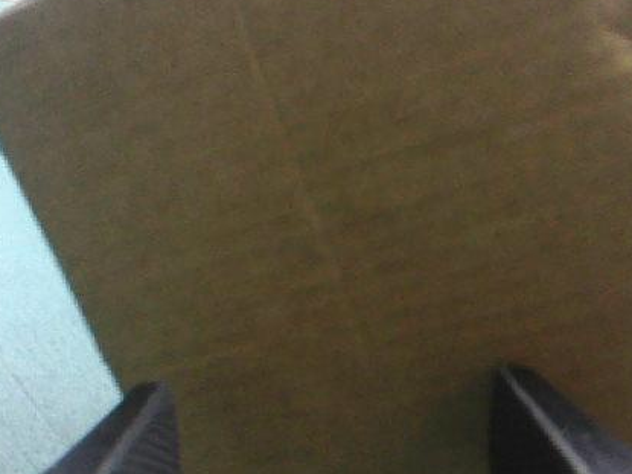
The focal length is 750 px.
From the viewpoint of this photo, the point at <38, 116> is twelve centimetres away.
From the viewpoint of this photo, the point at <67, 186> is twelve centimetres away.
From the viewpoint of this photo, the point at <206, 32> is eleven centimetres away.
